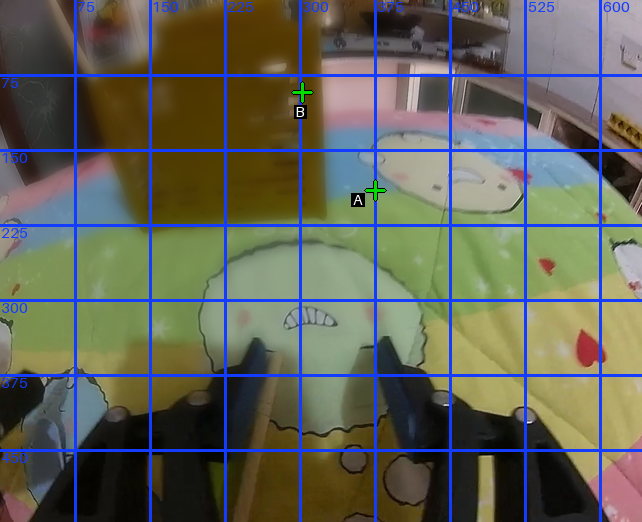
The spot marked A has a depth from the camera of 0.22 meters.
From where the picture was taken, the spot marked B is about 0.14 meters away.
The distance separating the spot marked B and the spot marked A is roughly 0.10 meters.
